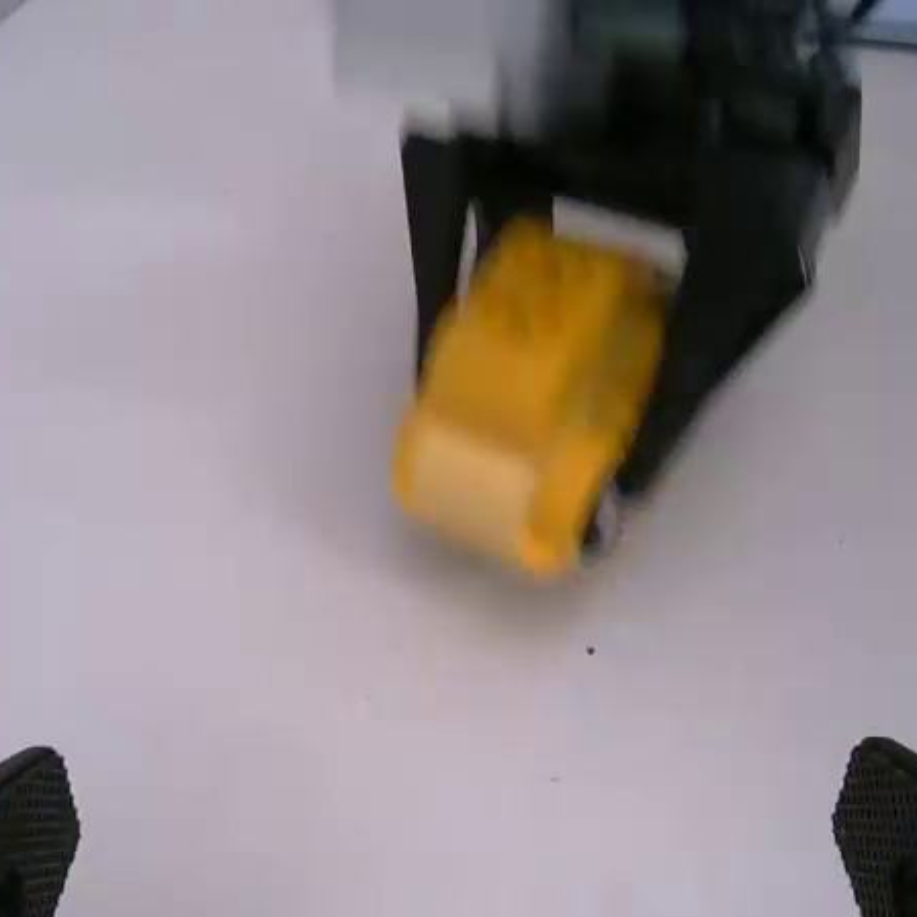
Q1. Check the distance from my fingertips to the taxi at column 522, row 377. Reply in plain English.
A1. The taxi at column 522, row 377 sits 11.1 cm from the gripper's fingertips.

